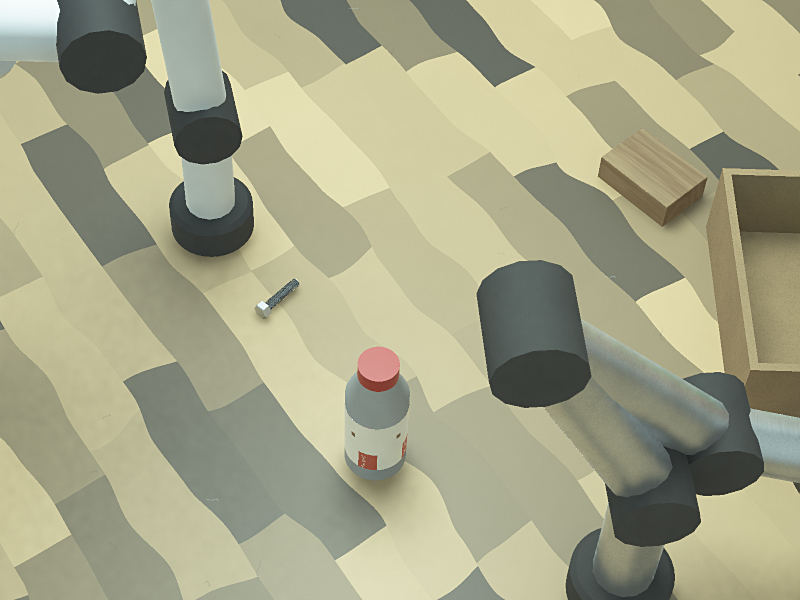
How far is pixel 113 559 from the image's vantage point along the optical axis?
1.197m

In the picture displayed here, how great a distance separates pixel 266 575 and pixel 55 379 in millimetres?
241

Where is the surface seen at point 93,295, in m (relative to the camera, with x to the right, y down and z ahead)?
(-0.249, -0.004, 1.340)

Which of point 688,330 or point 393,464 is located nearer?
point 393,464

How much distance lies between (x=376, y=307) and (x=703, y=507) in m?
0.307

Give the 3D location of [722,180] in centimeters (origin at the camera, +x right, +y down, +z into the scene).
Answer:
(26.3, -9.7, 134.5)

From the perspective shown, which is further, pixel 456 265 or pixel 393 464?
pixel 456 265

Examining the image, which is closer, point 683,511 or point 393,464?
point 683,511

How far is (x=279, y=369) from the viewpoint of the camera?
130.2 centimetres

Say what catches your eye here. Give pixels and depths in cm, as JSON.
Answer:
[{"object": "block", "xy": [652, 177], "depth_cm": 140.2}, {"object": "bottle", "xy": [376, 416], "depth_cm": 117.6}]

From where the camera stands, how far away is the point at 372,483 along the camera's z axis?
1242 mm

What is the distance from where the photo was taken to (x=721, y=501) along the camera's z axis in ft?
4.078

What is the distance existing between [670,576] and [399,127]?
0.497m

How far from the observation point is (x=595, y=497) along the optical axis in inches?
48.88

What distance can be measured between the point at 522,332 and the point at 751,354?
0.392m

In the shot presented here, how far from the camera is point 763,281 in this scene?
1.368 metres

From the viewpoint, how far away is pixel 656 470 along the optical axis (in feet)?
3.382

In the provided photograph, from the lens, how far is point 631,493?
1.038 m
